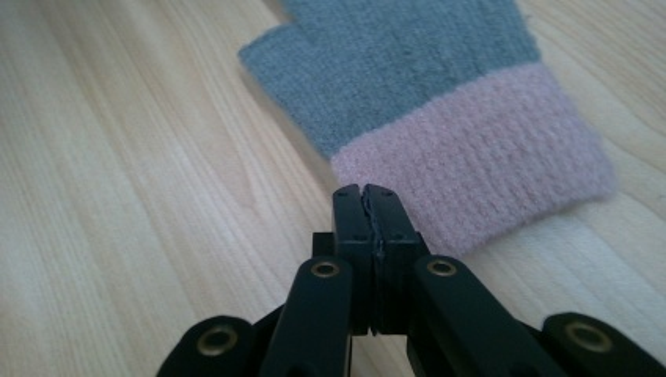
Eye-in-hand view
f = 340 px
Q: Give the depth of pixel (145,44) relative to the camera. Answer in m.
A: 0.159 m
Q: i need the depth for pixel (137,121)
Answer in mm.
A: 149 mm
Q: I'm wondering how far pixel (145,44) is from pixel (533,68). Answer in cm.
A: 16.2 cm
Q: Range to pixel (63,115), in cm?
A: 15.6 cm
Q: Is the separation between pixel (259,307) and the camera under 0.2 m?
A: Yes
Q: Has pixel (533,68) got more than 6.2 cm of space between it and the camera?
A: Yes
